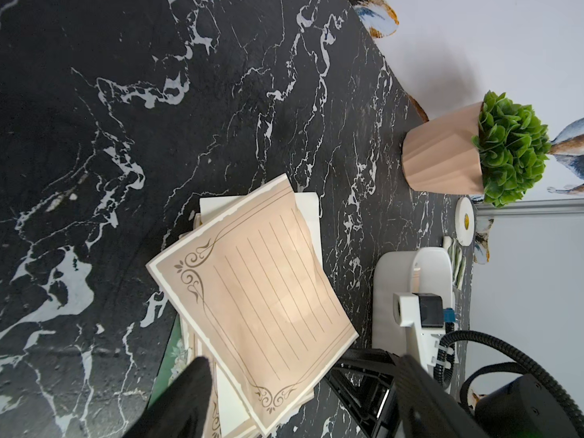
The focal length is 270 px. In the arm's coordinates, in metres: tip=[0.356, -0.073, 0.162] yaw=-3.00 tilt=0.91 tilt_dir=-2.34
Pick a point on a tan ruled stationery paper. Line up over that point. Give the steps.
Tan ruled stationery paper: pixel (240, 277)
Spot straight below the gripper: (175, 304)
Error right in the picture ≈ 0.049 m
Error up in the picture ≈ 0.012 m
Picture right, in the arm's axes = (cos(yaw), sin(yaw)) = (cos(-3.00), sin(-3.00)) = (-0.990, -0.141)
Picture up, in the arm's axes = (-sin(yaw), cos(yaw)) = (0.141, -0.990)
Move = error right * picture right + error up * picture up = 0.049 * (-0.990, -0.141) + 0.012 * (0.141, -0.990) = (-0.047, -0.019) m
New position = tip + move = (0.356, -0.073) + (-0.047, -0.019) = (0.309, -0.092) m
Distance to move = sqrt((-0.047)^2 + (-0.019)^2) = 0.051 m
Lined up already (within 0.02 m)? 0.051 >= 0.02, so no
